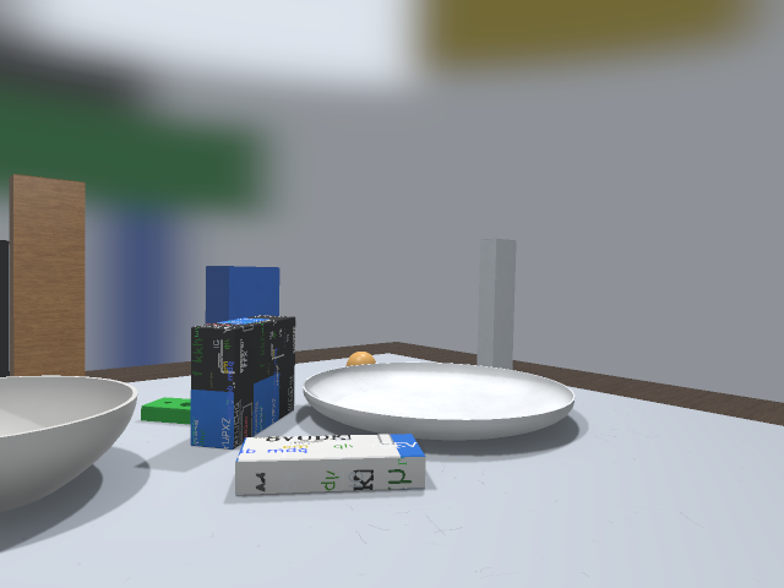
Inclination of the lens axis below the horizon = 2°
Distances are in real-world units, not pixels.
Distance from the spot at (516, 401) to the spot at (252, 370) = 28.5 centimetres
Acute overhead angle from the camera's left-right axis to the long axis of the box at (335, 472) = 8°
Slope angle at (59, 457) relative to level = 61°
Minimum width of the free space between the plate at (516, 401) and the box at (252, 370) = 0.9 centimetres
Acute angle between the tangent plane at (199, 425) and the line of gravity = 0°
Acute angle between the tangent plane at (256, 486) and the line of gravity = 0°
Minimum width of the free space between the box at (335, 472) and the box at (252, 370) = 4.1 centimetres
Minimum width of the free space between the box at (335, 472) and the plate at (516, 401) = 2.0 centimetres
